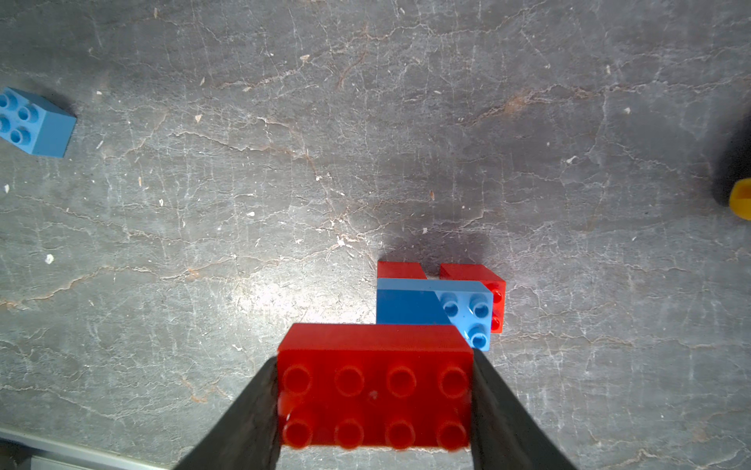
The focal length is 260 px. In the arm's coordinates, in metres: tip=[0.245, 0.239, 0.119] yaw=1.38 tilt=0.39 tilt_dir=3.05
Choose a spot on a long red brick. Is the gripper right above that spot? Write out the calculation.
Long red brick: pixel (373, 390)
Where the gripper would land: (371, 378)
Error right in the image ≈ 0.001 m
Error up in the image ≈ 0.001 m
Image right, in the arm's axes = (cos(yaw), sin(yaw)) = (cos(1.38), sin(1.38)) = (0.190, 0.982)
Image up, in the arm's axes = (-sin(yaw), cos(yaw)) = (-0.982, 0.190)
Move = error right * image right + error up * image up = 0.001 * (0.190, 0.982) + 0.001 * (-0.982, 0.190) = (-0.001, 0.001) m
New position = tip + move = (0.245, 0.239) + (-0.001, 0.001) = (0.244, 0.240) m
Distance to move = sqrt((-0.001)^2 + 0.001^2) = 0.001 m
Lined up (within 0.02 m)? 0.001 < 0.02, so yes
